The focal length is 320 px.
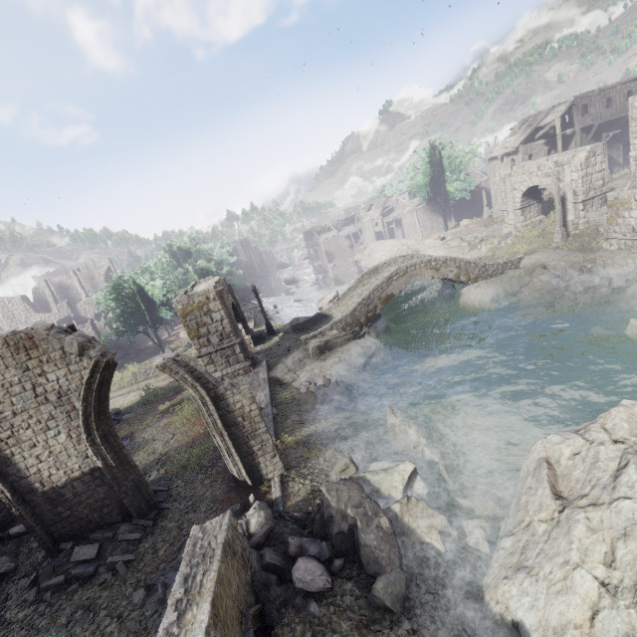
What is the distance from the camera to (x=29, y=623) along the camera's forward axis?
8102mm

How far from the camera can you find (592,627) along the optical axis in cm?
515

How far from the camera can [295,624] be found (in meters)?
6.89

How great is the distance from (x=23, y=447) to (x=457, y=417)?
15385 millimetres

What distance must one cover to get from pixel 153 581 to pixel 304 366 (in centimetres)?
1352

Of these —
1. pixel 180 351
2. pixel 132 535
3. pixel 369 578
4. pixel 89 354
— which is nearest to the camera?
pixel 369 578

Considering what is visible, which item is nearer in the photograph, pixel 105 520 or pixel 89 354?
pixel 89 354

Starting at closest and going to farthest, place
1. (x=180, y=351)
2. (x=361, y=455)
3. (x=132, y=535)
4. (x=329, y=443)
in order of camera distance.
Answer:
(x=132, y=535)
(x=361, y=455)
(x=329, y=443)
(x=180, y=351)

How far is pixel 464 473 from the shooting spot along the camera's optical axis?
11.5 meters

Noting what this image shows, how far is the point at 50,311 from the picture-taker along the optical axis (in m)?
51.9

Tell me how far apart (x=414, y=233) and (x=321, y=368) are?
45007 mm

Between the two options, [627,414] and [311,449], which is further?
[311,449]

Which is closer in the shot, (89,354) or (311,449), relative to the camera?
(89,354)

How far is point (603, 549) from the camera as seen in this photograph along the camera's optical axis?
574cm

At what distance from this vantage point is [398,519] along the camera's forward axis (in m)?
9.05

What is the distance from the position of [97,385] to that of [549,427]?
52.7ft

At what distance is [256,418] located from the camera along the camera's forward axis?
35.6 feet

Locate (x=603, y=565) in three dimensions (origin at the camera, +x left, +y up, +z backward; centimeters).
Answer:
(-499, -433, -557)

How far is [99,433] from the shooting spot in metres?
9.45

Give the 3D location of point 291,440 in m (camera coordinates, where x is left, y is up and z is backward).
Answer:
(1.16, -5.16, -13.48)

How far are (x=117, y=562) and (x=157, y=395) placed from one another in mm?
14213

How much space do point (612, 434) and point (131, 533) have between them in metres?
13.6

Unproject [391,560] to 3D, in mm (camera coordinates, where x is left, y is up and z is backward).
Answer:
(-1786, -5918, -7777)
